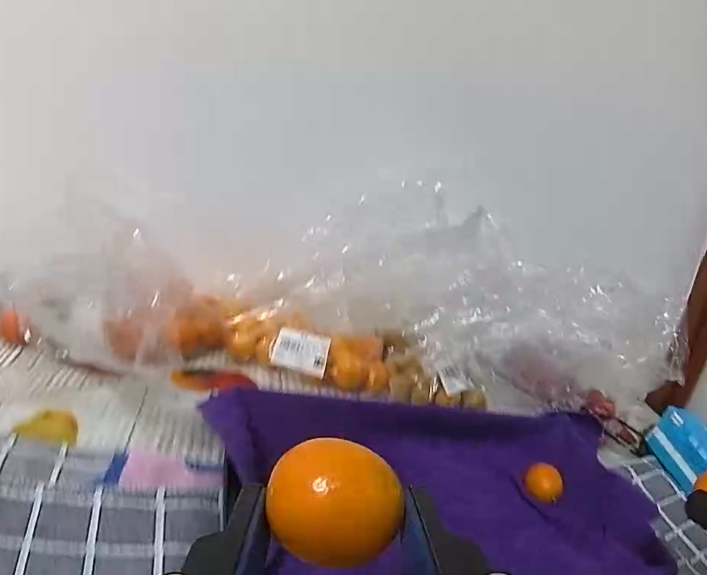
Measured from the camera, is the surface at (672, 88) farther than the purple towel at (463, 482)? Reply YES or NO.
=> YES
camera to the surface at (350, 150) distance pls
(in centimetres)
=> 49.7 cm
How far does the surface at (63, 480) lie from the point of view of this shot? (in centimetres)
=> 24.4 cm
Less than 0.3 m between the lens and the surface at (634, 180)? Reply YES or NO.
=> NO
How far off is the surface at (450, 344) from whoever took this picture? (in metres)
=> 0.468 m
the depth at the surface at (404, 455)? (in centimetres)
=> 36.4 cm
